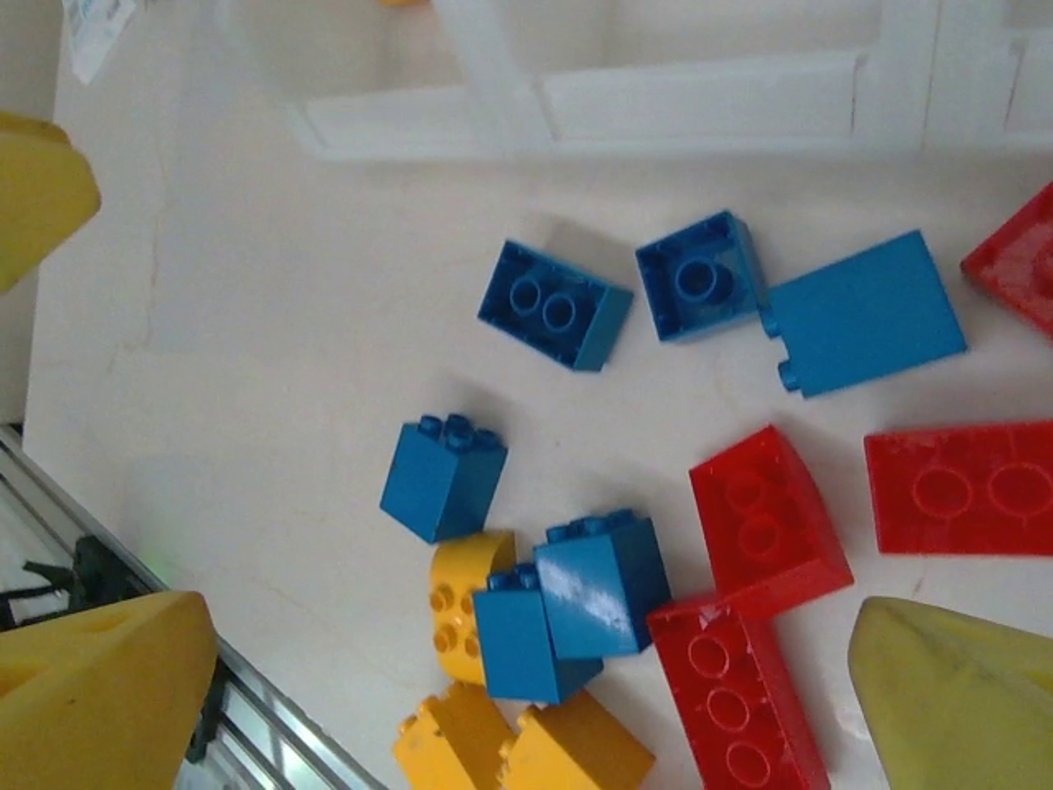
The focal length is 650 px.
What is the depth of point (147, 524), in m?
0.445
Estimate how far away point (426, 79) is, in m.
0.286
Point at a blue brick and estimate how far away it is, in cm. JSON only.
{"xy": [556, 308], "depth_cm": 22.9}
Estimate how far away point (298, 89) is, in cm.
26.9
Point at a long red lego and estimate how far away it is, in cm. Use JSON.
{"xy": [966, 489], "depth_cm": 15.8}
